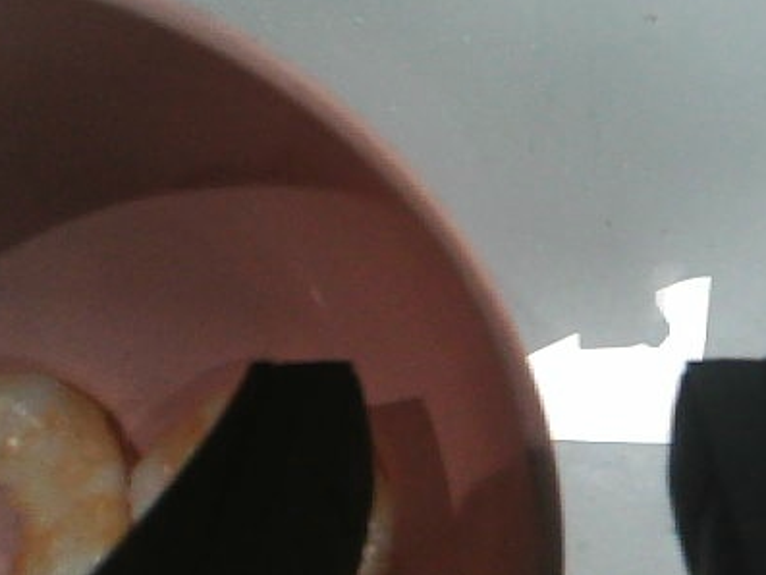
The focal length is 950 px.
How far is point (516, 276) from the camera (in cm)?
16.5
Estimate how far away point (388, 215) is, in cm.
14.8
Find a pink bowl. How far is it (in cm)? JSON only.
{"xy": [132, 209], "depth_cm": 15.1}
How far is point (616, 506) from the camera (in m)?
0.175
